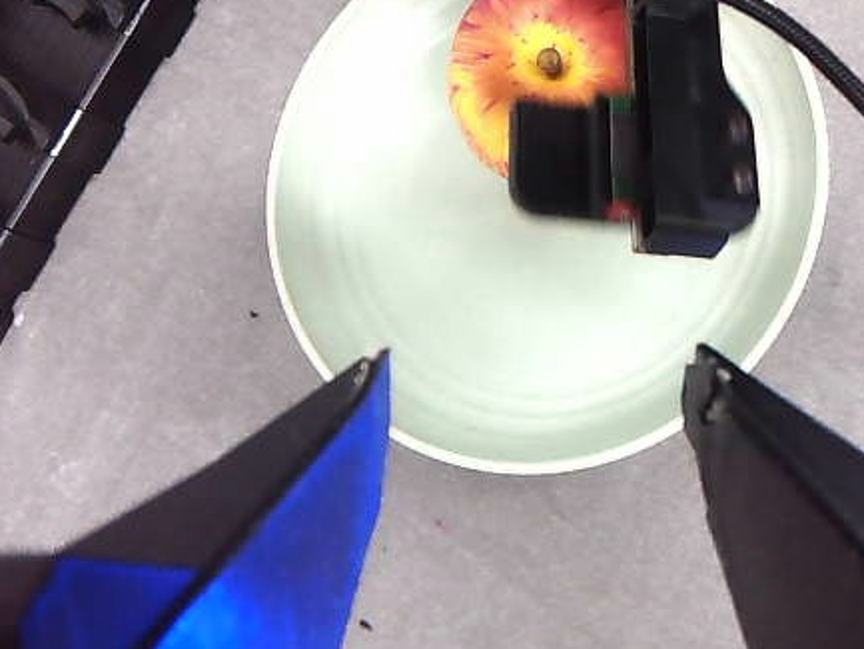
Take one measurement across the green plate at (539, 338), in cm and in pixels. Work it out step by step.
Physical span: about 19.5 cm
Opposite edges: (273, 144), (796, 297)
Span in the image = sqrt((796 - 273)^2 + (297 - 144)^2) = 545 px
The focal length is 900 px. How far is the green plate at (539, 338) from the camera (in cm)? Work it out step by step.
Distance = focal length * physical span / span in the image = 900 * 19.5 / 545 = 32.2 cm
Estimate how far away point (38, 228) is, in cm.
38.7
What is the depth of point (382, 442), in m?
0.125
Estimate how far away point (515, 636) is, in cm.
30.5
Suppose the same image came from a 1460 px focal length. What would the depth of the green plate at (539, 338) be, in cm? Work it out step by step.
Distance = focal length * physical span / span in the image = 1460 * 19.5 / 545 = 52.2 cm
